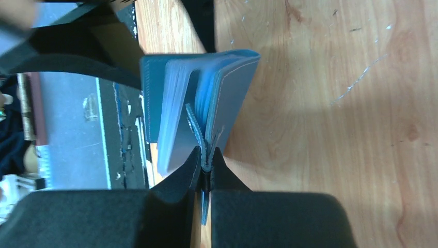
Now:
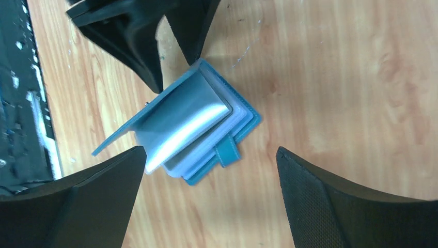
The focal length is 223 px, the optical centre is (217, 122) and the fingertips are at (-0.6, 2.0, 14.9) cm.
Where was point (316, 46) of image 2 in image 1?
out of view
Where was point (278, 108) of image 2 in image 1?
[422, 166]
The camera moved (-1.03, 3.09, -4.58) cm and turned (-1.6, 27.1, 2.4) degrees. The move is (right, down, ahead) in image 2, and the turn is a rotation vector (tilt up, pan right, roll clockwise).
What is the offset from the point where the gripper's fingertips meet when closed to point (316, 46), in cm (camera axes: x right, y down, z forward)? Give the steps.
Same point in image 1: out of view, so can't triangulate
Estimated depth ≈ 20.0 cm
Right of the camera = (x - centre x) * depth / focal length = (316 - 217) * 20.0 / 223 = 8.9 cm
Down from the camera = (y - centre y) * depth / focal length = (46 - 122) * 20.0 / 223 = -6.8 cm
From the fingertips = (right, down, depth) - fingertips = (8.9, -6.8, 20.0) - (-0.6, 2.0, 14.9) = (9.5, -8.8, 5.1) cm
Between the fingers? no
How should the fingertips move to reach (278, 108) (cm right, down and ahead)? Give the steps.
Same point in image 1: (422, 166)
Lens distortion: small
With the camera's turn undone = (422, 166) rotated by (1.6, -27.1, -2.4) degrees = (279, 145)
Parallax in y = 145 - 108 = 37 px
Pixels from centre = 145 - 122 = 23 px
Depth = (focal length * move down - pixels from centre * move ahead) / parallax = (223 * 3.09 - 23 * (-4.58)) / 37 = (689.07 - (-105.34)) / 37 = 794.41 / 37 = 21.5 cm
Right of the camera = (x - centre x) * depth / focal length = (278 - 217) * 21.5 / 223 = 5.9 cm
Down from the camera = (y - centre y) * depth / focal length = (108 - 122) * 21.5 / 223 = -1.3 cm
From the fingertips = (right, down, depth) - fingertips = (5.9, -1.3, 21.5) - (-0.6, 2.0, 14.9) = (6.5, -3.3, 6.6) cm
Between the fingers? no
